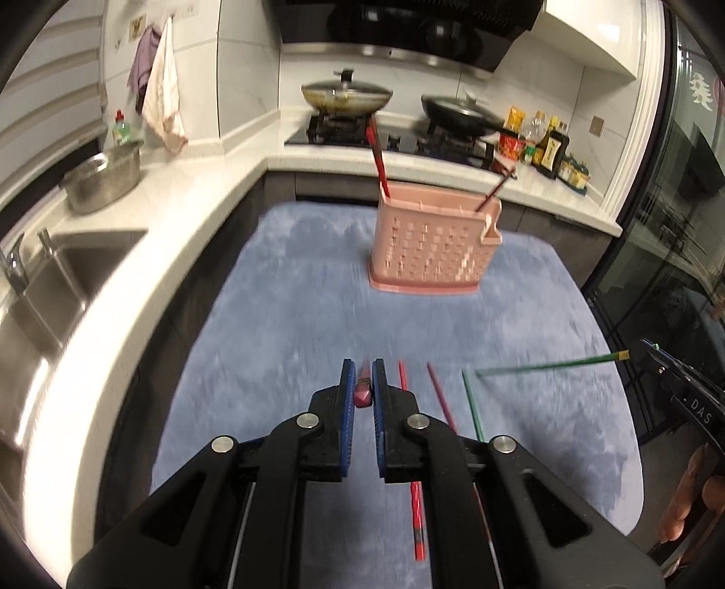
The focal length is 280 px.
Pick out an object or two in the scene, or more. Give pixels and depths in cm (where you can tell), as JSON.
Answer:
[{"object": "steel sink", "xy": [55, 281]}, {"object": "blue mat", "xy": [290, 317], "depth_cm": 36.6}, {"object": "dark red chopstick", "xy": [364, 393]}, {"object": "metal bowl", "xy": [102, 181]}, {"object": "pink perforated utensil basket", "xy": [435, 245], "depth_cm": 36.3}]

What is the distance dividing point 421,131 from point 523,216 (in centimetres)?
60.0

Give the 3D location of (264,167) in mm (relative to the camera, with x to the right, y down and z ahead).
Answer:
(-263, -337, 657)

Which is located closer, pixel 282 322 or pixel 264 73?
pixel 282 322

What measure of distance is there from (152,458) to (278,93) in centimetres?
133.2

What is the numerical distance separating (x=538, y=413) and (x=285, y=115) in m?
1.354

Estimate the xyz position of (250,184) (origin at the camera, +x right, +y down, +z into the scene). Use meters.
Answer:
(-0.266, -0.260, 0.585)

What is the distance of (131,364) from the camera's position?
0.789 feet

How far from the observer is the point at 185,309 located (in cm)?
39.7

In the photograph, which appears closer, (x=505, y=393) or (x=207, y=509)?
(x=207, y=509)

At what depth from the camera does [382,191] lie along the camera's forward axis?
333mm

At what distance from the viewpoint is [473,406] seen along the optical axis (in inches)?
11.80

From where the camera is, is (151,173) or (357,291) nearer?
(357,291)

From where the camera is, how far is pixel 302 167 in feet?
2.232

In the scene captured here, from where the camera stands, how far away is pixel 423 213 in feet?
1.070

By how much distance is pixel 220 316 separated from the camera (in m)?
0.352

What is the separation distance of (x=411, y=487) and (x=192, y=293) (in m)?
0.436

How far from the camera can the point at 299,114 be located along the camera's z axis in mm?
1046
